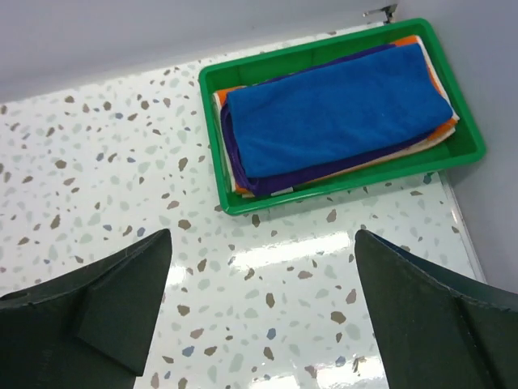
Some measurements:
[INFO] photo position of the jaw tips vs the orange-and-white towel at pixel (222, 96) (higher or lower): lower
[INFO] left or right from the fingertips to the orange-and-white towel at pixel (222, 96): left
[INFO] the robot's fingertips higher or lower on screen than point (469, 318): higher
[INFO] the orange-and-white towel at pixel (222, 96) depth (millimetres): 500
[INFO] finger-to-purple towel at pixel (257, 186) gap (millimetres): 300
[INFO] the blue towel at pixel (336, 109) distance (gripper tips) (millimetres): 373
